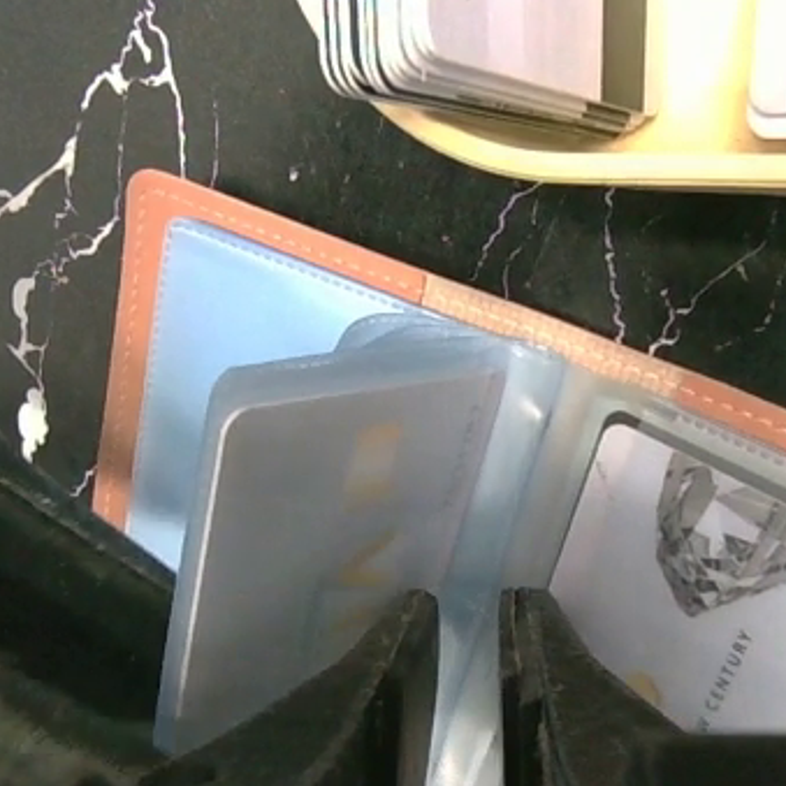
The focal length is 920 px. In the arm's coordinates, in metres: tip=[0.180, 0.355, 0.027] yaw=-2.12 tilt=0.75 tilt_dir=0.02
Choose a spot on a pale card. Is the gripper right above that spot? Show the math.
Pale card: pixel (330, 518)
Where the gripper would land: (475, 599)
Error right in the picture ~ -0.006 m
Error up in the picture ~ 0.021 m
Picture right, in the arm's axes = (cos(yaw), sin(yaw)) = (cos(-2.12), sin(-2.12)) = (-0.522, -0.853)
Picture up, in the arm's axes = (-sin(yaw), cos(yaw)) = (0.853, -0.522)
Move = error right * picture right + error up * picture up = -0.006 * (-0.522, -0.853) + 0.021 * (0.853, -0.522) = (0.021, -0.006) m
Goal = tip + move = (0.180, 0.355) + (0.021, -0.006) = (0.201, 0.349) m
Length of the move = sqrt(0.021**2 + (-0.006)**2) = 0.022 m
Lined up (within 0.02 m)? 0.022 >= 0.02, so no
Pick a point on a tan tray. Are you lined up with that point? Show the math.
Tan tray: pixel (701, 158)
Where the gripper would land: (475, 599)
Error right in the picture ~ 0.042 m
Error up in the picture ~ 0.065 m
Picture right, in the arm's axes = (cos(yaw), sin(yaw)) = (cos(-2.12), sin(-2.12)) = (-0.522, -0.853)
Picture up, in the arm's axes = (-sin(yaw), cos(yaw)) = (0.853, -0.522)
Move = error right * picture right + error up * picture up = 0.042 * (-0.522, -0.853) + 0.065 * (0.853, -0.522) = (0.034, -0.070) m
Goal = tip + move = (0.180, 0.355) + (0.034, -0.070) = (0.214, 0.285) m
Length of the move = sqrt(0.034**2 + (-0.070)**2) = 0.078 m
Lined up (within 0.02 m)? 0.078 >= 0.02, so no
